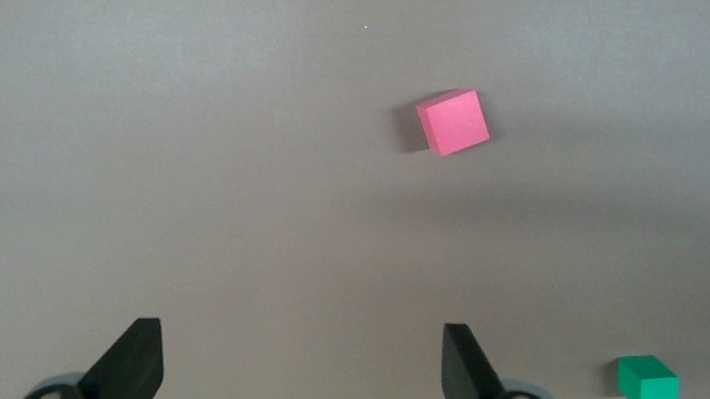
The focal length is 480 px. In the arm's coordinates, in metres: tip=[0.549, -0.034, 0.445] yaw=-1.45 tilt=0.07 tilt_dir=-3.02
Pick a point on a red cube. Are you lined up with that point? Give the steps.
Red cube: at (452, 121)
Spot straight below the gripper: (325, 163)
Offset right in the picture ≈ 0.147 m
Offset up in the picture ≈ 0.055 m
Picture right, in the arm's axes = (cos(yaw), sin(yaw)) = (cos(-1.45), sin(-1.45)) = (0.121, -0.993)
Picture up, in the arm's axes = (-sin(yaw), cos(yaw)) = (0.993, 0.121)
Move = offset right × picture right + offset up × picture up = 0.147 × (0.121, -0.993) + 0.055 × (0.993, 0.121) = (0.072, -0.139) m
New position = tip + move = (0.549, -0.034) + (0.072, -0.139) = (0.621, -0.173) m
Distance to move = √(0.072² + (-0.139)²) = 0.157 m
Lined up (within 0.02 m)? 0.157 ≥ 0.02, so no
